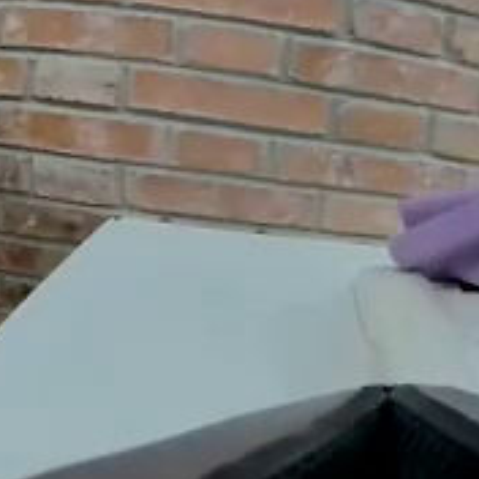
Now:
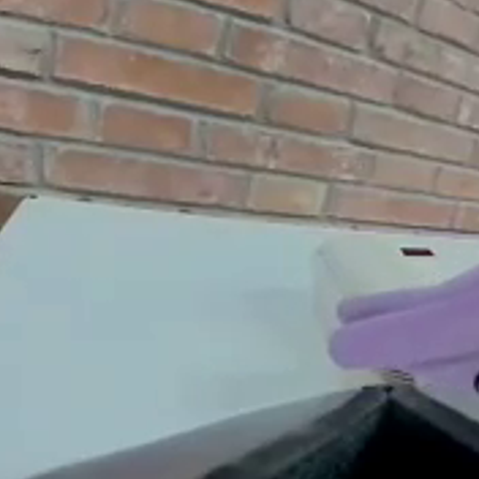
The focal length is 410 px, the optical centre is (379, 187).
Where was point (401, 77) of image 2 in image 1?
out of view
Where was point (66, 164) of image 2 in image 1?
[145, 187]
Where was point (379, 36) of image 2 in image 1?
[456, 38]
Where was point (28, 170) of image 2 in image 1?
[112, 193]
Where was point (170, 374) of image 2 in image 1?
[181, 403]
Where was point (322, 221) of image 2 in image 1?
hidden
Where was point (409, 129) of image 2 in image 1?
out of view
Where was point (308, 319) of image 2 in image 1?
[355, 356]
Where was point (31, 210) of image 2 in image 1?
[108, 231]
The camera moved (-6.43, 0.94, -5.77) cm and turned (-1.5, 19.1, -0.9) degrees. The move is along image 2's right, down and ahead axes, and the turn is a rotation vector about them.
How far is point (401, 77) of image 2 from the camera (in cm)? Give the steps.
In image 1: out of view, so can't triangulate
Estimated depth ≈ 57.5 cm
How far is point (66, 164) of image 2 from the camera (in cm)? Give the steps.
In image 1: (145, 187)
Lens distortion: too large to triangulate
Estimated depth ≈ 39.8 cm
